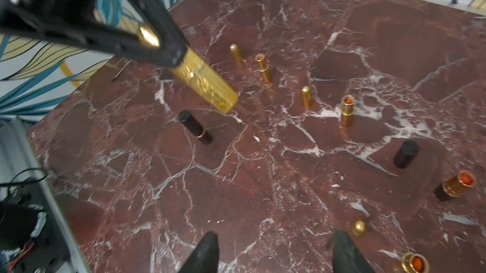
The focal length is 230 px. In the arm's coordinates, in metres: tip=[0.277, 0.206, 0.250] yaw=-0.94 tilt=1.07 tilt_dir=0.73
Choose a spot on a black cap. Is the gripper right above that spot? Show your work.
Black cap: pixel (407, 152)
Going straight down, the gripper lands at: (307, 267)
Error right in the image ~ 0.135 m
Error up in the image ~ 0.112 m
Image right, in the arm's axes = (cos(yaw), sin(yaw)) = (cos(-0.94), sin(-0.94)) = (0.590, -0.808)
Image up, in the arm's axes = (-sin(yaw), cos(yaw)) = (0.808, 0.590)
Move = error right * image right + error up * image up = 0.135 * (0.590, -0.808) + 0.112 * (0.808, 0.590) = (0.170, -0.043) m
New position = tip + move = (0.277, 0.206) + (0.170, -0.043) = (0.447, 0.163) m
Length of the move = sqrt(0.170**2 + (-0.043)**2) = 0.175 m
Lined up (within 0.02 m)? 0.175 >= 0.02, so no
